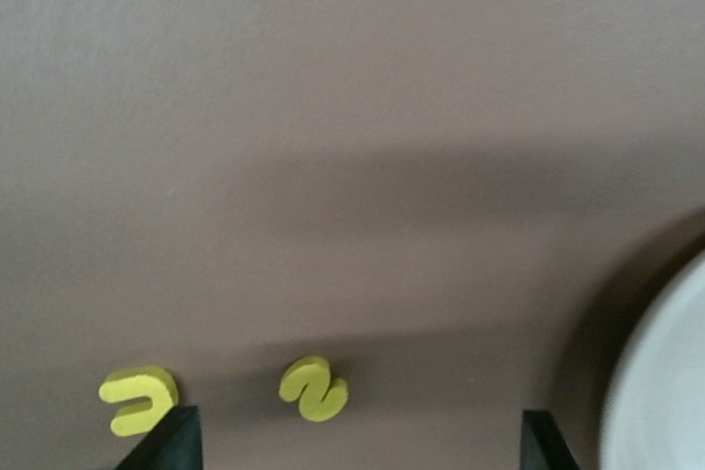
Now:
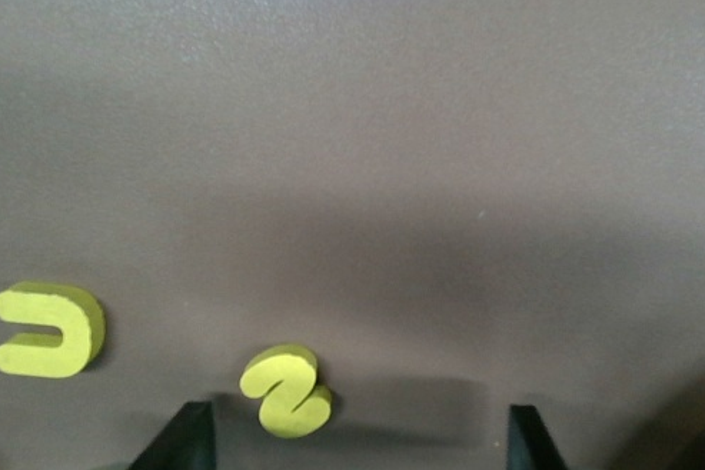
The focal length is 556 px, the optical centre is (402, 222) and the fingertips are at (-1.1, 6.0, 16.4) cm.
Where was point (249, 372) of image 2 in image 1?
[283, 384]
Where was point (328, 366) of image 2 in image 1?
[339, 363]
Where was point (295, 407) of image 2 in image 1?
[322, 399]
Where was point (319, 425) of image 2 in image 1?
[342, 405]
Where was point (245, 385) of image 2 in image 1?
[283, 394]
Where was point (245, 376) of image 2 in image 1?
[281, 388]
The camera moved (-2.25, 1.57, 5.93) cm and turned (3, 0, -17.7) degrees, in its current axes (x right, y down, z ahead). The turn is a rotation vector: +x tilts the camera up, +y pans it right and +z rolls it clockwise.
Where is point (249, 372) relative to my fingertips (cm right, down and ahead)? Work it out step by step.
In image 1: (283, 384)
Lens distortion: small
With the camera's turn undone = (283, 384) rotated by (-3, 0, 17.7) degrees = (232, 371)
Disparity in x = 232 − 249 = -17 px
Pixels from centre = 232 − 402 = -170 px
Depth = (focal length × move right − pixels from centre × move ahead) / disparity = (556 × (-2.25) − (-170) × 5.93) / (-17) = (-1251 − (-1008.1)) / (-17) = -242.9 / (-17) = 14.3 cm
Right of the camera = (x − centre x) × depth / focal length = (249 − 402) × 14.3 / 556 = -3.9 cm
Down from the camera = (y − centre y) × depth / focal length = (372 − 222) × 14.3 / 556 = 3.9 cm
From the fingertips = (right, down, depth) − fingertips = (-3.9, 3.9, 14.3) − (-1.1, 6.0, 16.4) = (-2.8, -2.1, -2.1) cm
Would the fingertips close on that exact spot? no
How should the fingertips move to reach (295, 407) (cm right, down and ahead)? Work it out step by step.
In image 1: (322, 399)
Lens distortion: small
With the camera's turn undone = (322, 399) rotated by (-3, 0, 17.7) degrees = (265, 398)
Disparity in x = 265 − 295 = -30 px
Pixels from centre = 265 − 402 = -137 px
Depth = (focal length × move right − pixels from centre × move ahead) / disparity = (556 × (-2.25) − (-137) × 5.93) / (-30) = (-1251 − (-812.41)) / (-30) = -438.59 / (-30) = 14.6 cm
Right of the camera = (x − centre x) × depth / focal length = (295 − 402) × 14.6 / 556 = -2.8 cm
Down from the camera = (y − centre y) × depth / focal length = (407 − 222) × 14.6 / 556 = 4.9 cm
From the fingertips = (right, down, depth) − fingertips = (-2.8, 4.9, 14.6) − (-1.1, 6.0, 16.4) = (-1.7, -1.1, -1.8) cm
Would the fingertips close on that exact spot? maybe
